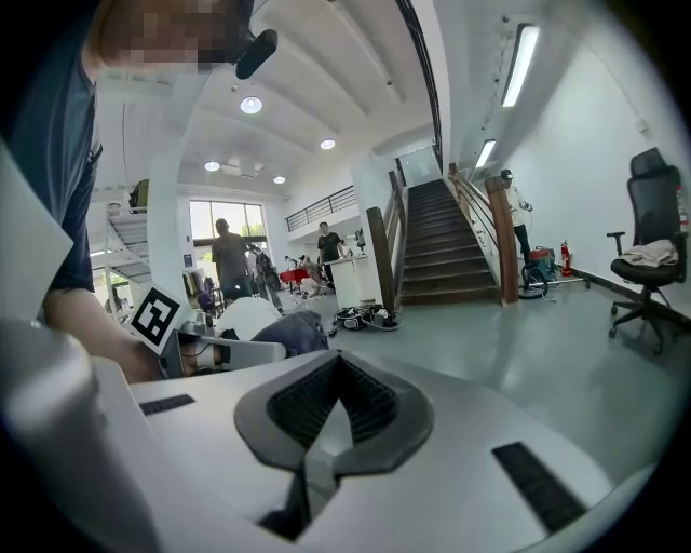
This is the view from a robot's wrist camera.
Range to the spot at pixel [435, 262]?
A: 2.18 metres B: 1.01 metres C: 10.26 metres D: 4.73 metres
A
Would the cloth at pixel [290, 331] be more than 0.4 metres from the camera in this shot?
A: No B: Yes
A
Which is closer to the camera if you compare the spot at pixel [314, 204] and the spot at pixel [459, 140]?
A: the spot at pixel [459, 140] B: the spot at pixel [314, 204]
A
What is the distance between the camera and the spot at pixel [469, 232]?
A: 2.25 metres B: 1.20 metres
A
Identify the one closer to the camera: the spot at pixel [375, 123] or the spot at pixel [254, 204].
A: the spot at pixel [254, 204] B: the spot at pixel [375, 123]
B
